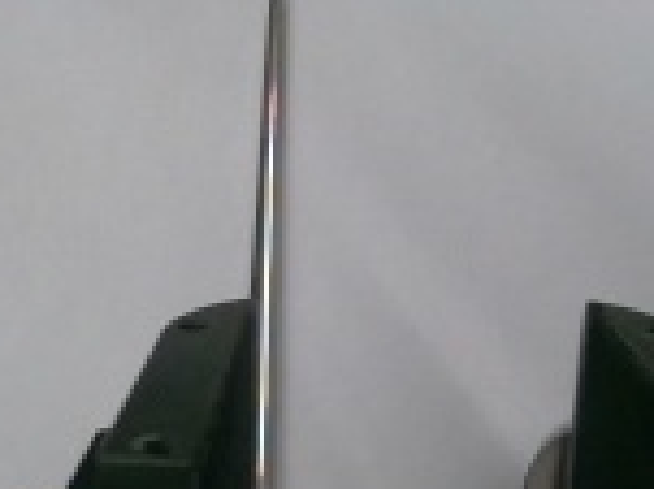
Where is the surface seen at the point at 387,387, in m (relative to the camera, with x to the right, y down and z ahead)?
(0.011, 0.026, 0.169)

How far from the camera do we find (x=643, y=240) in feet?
0.58

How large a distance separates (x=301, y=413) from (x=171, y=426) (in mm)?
95

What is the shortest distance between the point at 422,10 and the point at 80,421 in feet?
0.37

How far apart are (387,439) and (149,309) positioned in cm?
5.3

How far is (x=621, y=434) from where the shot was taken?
0.09 m

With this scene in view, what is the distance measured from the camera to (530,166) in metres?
0.19

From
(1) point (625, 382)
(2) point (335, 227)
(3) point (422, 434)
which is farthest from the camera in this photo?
(2) point (335, 227)

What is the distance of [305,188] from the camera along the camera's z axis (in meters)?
0.19

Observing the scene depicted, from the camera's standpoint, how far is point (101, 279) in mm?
188

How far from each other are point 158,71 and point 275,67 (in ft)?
0.09

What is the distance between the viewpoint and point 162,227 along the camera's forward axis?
192 mm

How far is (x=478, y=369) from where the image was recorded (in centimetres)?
16.8

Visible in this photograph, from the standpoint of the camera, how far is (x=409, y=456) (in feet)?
0.53

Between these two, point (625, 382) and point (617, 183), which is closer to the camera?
point (625, 382)

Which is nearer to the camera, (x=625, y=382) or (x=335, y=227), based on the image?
(x=625, y=382)

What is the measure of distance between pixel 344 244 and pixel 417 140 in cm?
2.8

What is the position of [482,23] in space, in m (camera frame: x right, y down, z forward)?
(0.033, -0.047, 0.205)

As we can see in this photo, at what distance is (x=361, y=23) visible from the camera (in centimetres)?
21.0

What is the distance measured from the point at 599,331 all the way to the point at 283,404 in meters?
0.09

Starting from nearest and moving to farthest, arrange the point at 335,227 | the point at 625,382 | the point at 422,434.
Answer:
the point at 625,382
the point at 422,434
the point at 335,227

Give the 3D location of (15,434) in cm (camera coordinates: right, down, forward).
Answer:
(-5.8, 3.6, 17.4)
